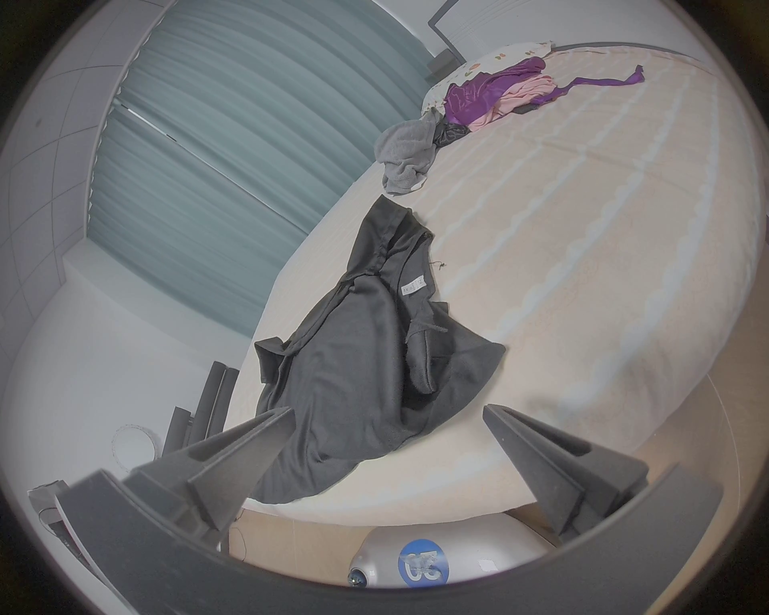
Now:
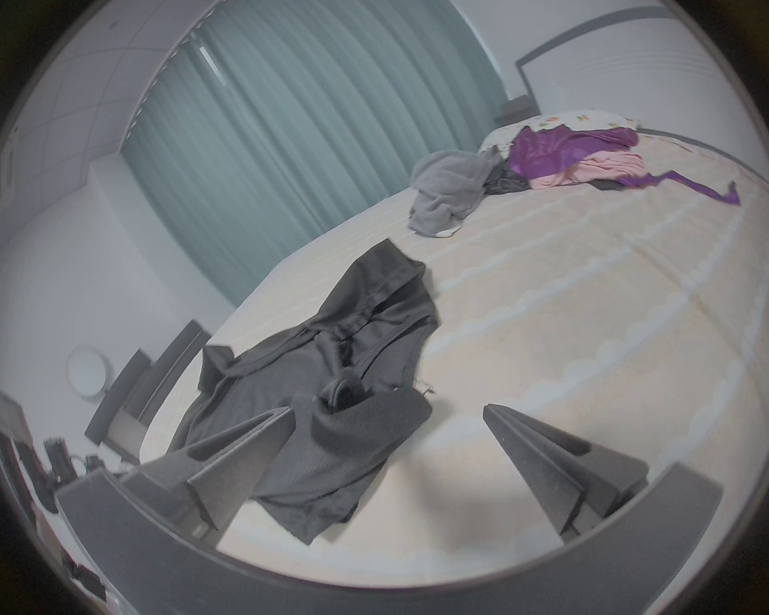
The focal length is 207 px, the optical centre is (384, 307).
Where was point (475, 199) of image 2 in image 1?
[431, 155]
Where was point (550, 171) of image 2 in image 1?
[481, 113]
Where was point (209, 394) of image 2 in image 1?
[274, 380]
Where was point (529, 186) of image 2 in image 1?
[468, 130]
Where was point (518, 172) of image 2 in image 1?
[457, 122]
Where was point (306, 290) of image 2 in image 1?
[321, 274]
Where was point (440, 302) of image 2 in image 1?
[429, 225]
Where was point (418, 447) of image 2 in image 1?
[448, 293]
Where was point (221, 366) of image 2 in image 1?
[277, 350]
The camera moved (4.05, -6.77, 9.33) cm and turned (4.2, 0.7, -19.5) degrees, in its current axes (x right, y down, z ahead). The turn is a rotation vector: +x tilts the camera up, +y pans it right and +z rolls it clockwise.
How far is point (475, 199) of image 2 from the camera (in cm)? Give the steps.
Match in image 1: (431, 155)
Lens distortion: too large to triangulate
Estimated depth ~ 36.8 cm
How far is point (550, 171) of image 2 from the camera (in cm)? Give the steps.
Match in image 1: (481, 113)
Lens distortion: too large to triangulate
Estimated depth ~ 26.8 cm
